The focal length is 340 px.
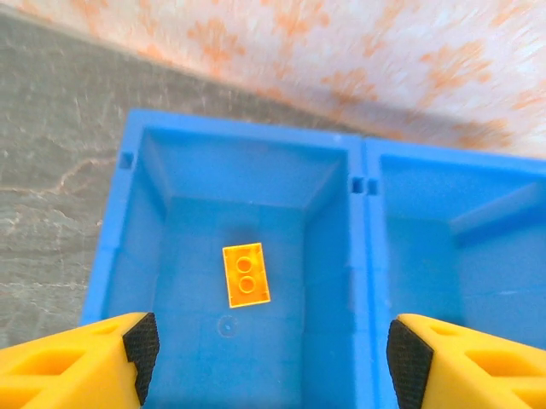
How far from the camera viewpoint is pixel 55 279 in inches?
10.68

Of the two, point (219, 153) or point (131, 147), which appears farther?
point (219, 153)

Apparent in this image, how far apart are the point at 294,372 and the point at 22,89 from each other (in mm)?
365

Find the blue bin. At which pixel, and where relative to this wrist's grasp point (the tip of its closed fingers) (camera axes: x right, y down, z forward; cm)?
(358, 221), offset (5.4, -2.5, 11.2)

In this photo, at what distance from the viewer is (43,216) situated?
0.942 feet

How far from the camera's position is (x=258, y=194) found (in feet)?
0.944

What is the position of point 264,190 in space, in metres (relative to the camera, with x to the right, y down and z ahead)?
(-0.004, -0.012, 0.279)

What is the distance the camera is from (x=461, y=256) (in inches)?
12.74

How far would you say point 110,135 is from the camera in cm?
32.2

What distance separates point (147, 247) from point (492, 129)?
33.8 centimetres

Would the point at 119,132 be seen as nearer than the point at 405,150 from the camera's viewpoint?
No

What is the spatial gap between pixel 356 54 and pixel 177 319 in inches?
10.84

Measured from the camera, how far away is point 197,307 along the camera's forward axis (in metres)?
0.276

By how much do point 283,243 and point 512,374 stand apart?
9.47 inches

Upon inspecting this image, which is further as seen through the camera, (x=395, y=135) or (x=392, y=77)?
(x=395, y=135)

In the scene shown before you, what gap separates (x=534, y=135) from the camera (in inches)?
12.60

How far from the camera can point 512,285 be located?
27.6 cm

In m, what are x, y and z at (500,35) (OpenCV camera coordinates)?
(0.173, -0.128, 0.249)

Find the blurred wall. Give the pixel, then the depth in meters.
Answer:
[384, 51], 0.288 meters
